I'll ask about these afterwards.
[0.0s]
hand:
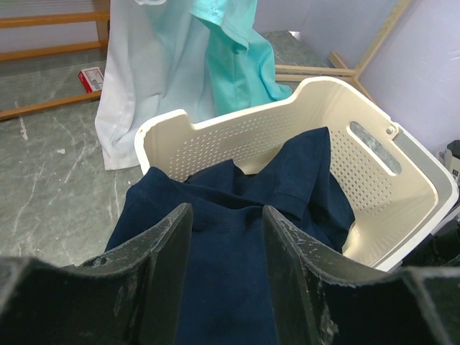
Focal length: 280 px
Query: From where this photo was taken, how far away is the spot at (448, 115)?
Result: Looks like 27.5 inches.
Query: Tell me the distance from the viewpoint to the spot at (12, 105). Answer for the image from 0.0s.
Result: Roughly 20.8 inches.
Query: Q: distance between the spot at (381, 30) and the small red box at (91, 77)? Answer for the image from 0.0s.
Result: About 28.3 inches, straight-line.
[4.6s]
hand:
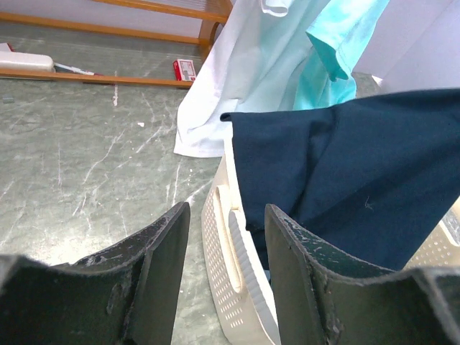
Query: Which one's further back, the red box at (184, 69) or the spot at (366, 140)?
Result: The red box at (184, 69) is more distant.
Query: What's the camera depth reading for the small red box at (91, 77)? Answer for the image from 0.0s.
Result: Estimated at 23.1 inches.
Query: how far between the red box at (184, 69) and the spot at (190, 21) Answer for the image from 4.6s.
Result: Roughly 5.7 inches.
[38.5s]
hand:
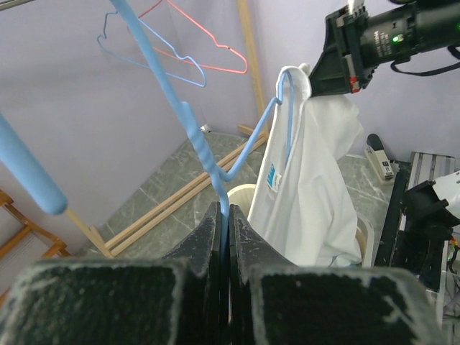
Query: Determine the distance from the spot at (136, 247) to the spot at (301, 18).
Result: Somewhere around 27.9 inches.
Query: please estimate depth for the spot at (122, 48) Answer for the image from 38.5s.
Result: Depth: 30.3 inches.
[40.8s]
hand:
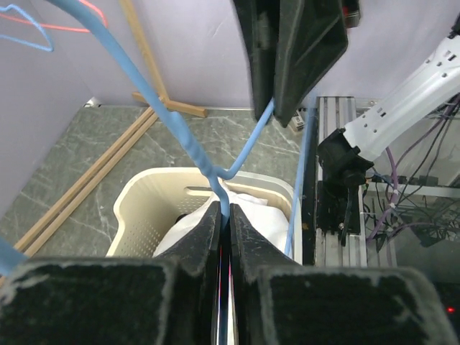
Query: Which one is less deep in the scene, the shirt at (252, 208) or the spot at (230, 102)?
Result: The shirt at (252, 208) is closest.
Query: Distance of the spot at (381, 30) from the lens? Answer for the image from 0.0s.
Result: About 28.5 inches from the camera.
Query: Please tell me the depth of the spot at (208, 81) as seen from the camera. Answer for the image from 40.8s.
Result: 30.7 inches, roughly.
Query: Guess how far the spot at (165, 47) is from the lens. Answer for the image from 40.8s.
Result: Somewhere near 28.2 inches.
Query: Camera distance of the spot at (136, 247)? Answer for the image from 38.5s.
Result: Depth: 29.2 inches.
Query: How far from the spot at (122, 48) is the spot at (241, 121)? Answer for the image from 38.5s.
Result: ~17.7 inches
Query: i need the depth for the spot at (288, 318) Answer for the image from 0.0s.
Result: It's 3.4 inches away.
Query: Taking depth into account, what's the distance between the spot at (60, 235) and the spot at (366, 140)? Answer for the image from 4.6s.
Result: It comes to 16.4 inches.
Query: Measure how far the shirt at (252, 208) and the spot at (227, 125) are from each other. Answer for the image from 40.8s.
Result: Estimated: 17.1 inches.
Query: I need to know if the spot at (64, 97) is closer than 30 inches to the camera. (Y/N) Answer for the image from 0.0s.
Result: Y.
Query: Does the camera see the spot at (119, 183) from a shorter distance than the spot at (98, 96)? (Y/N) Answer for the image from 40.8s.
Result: Y.
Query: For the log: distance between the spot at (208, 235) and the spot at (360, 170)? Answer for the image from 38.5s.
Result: Estimated: 30.1 inches.
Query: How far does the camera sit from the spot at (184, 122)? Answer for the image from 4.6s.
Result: Around 20.7 inches.
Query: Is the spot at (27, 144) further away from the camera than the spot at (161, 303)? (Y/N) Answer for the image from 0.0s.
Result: Y.
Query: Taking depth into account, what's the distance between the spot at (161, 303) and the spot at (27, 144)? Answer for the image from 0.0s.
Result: My estimate is 20.7 inches.
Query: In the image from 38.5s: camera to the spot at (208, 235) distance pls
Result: Roughly 3.8 inches from the viewpoint.
